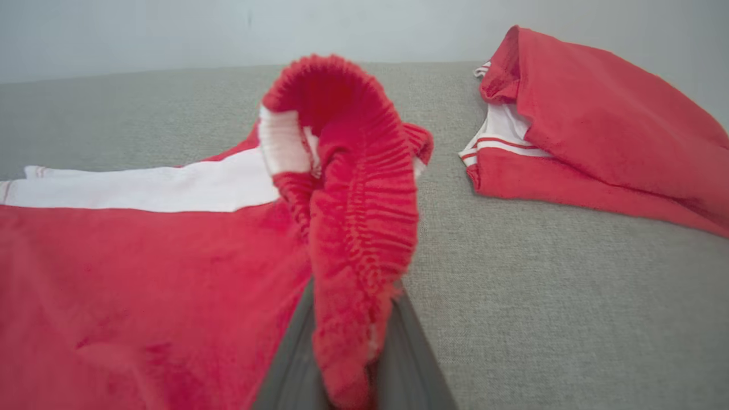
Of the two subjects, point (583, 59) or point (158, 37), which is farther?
point (158, 37)

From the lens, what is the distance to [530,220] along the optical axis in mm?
182

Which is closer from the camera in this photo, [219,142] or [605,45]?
[219,142]

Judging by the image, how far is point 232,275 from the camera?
152 millimetres

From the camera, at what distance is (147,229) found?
0.558 feet

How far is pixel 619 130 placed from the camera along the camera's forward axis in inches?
7.22

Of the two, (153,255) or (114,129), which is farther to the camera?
(114,129)

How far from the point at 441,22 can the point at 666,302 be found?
435 millimetres

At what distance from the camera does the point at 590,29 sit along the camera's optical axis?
0.398 m

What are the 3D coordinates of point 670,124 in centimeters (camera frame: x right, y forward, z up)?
(23.4, 20.1, 7.8)

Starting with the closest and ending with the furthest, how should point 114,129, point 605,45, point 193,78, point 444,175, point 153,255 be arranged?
1. point 153,255
2. point 444,175
3. point 114,129
4. point 193,78
5. point 605,45

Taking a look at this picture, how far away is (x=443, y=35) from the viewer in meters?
0.420

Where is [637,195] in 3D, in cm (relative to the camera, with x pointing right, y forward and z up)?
(18.6, 18.3, 2.1)

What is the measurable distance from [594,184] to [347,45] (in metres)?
0.407

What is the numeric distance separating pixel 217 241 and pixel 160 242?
36 millimetres

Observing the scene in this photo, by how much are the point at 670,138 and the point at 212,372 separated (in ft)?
1.054

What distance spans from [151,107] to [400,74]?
0.827ft

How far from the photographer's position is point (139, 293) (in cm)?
14.9

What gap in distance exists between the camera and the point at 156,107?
0.859 feet

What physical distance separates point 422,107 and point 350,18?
266 millimetres

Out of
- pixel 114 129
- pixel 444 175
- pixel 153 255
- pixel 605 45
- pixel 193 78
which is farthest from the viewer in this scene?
pixel 605 45

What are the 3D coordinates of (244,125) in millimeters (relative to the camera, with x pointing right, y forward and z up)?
(-103, 240, 87)

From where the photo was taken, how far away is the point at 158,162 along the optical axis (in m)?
0.214
